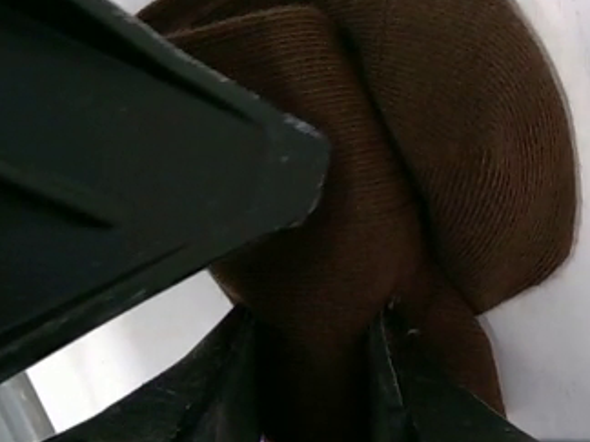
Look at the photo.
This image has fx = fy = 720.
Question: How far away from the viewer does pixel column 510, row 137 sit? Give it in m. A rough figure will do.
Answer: 0.12 metres

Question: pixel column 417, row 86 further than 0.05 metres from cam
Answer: yes

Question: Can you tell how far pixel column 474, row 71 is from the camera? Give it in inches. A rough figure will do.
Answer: 5 inches

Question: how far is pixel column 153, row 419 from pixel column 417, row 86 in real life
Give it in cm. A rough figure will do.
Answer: 7 centimetres

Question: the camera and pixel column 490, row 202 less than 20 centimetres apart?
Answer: yes

